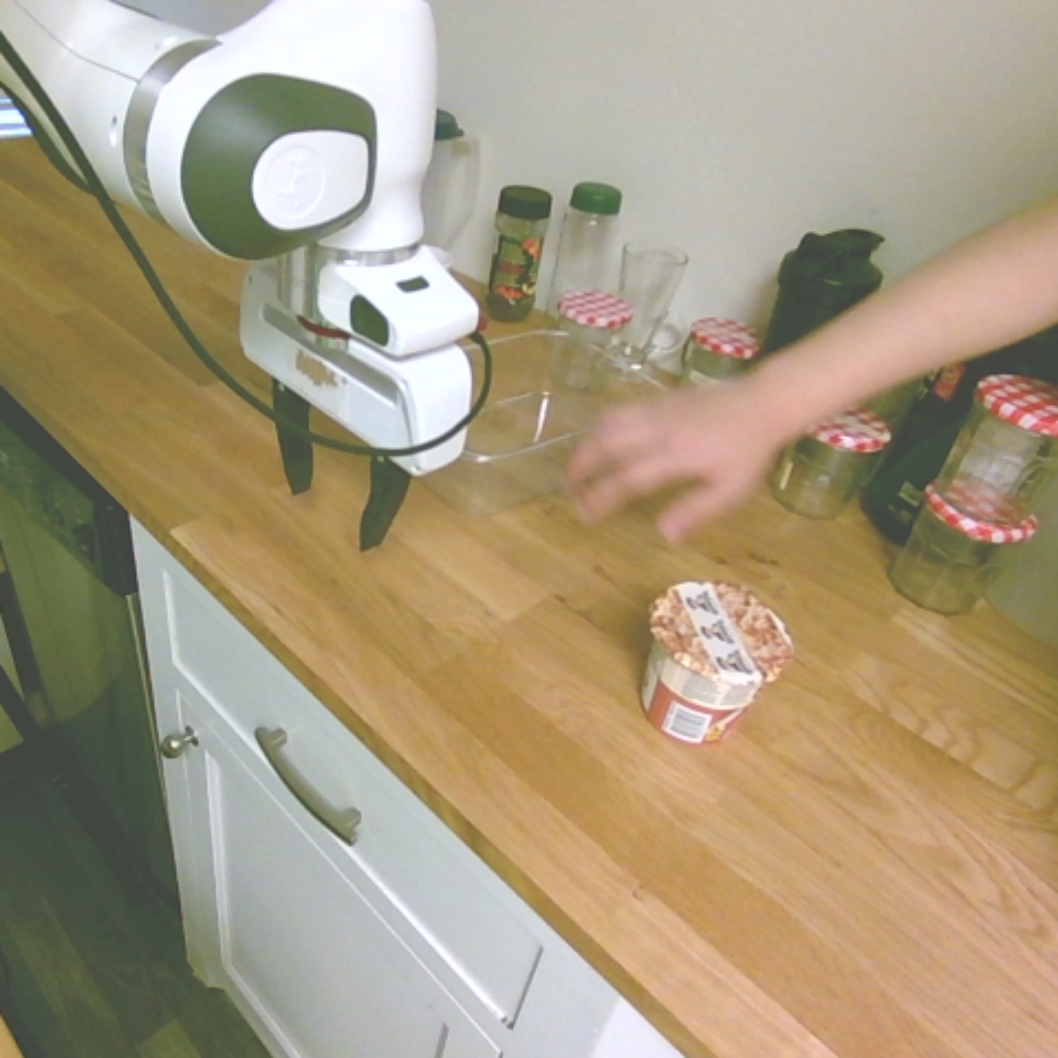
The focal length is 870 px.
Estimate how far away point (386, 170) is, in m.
0.46
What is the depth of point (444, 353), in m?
0.51
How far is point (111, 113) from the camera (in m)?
0.41
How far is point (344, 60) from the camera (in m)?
0.42
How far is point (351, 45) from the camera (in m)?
0.42
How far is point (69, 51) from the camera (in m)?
0.42
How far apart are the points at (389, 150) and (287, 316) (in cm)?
15.2
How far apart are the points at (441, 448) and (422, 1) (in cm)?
23.6
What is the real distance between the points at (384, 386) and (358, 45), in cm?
18.3
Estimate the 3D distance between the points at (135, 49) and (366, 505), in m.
0.30
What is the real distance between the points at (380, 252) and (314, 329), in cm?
6.9
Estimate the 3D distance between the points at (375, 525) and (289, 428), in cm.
10.2
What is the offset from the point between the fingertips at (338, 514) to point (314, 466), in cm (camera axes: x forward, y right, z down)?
1.5, -2.0, -3.8
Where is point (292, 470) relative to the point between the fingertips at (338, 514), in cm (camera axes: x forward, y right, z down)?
0.4, -3.5, -3.3
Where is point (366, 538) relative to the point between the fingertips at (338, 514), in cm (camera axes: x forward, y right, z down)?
-3.9, 2.4, 1.8
